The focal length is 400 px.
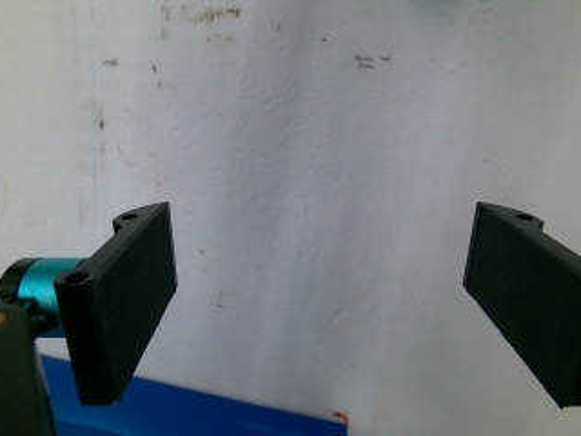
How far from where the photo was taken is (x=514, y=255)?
0.289 ft

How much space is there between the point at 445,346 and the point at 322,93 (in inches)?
5.57

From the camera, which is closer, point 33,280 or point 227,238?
point 33,280

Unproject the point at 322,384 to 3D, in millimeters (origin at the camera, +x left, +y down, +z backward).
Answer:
(-18, 92, -218)

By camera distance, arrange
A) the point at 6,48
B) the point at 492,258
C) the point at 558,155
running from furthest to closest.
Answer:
the point at 6,48, the point at 558,155, the point at 492,258

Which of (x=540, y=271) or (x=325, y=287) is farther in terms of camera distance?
(x=325, y=287)

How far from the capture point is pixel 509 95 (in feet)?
0.571

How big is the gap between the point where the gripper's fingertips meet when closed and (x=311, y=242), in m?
0.088

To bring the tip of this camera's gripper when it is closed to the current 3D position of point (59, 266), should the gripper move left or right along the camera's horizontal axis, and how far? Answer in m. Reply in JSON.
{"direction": "left", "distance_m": 0.056}

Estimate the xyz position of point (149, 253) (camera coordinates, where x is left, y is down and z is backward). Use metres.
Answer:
(0.033, 0.008, -0.091)

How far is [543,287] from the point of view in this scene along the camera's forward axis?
0.079m

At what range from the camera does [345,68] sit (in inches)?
7.14

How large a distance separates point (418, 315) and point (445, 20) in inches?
5.47

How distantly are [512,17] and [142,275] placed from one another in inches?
7.10

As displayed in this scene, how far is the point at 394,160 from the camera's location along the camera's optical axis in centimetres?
18.7

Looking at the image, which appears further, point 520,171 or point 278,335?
point 278,335

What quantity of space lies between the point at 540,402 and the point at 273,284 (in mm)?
150

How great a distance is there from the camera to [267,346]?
0.714 ft

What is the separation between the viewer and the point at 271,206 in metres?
0.201

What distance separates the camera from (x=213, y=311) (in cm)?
21.8

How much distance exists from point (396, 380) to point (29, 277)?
0.188 metres

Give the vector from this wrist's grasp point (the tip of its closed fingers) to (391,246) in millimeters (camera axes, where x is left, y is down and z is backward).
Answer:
(-41, 6, -82)

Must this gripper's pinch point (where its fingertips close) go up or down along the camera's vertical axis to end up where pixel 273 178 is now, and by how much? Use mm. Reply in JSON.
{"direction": "up", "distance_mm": 27}

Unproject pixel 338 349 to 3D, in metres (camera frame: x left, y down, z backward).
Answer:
(-0.026, 0.071, -0.212)

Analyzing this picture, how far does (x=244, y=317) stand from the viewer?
0.216 meters

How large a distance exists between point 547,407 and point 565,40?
0.177 meters

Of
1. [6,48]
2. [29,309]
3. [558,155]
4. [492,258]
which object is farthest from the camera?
[6,48]
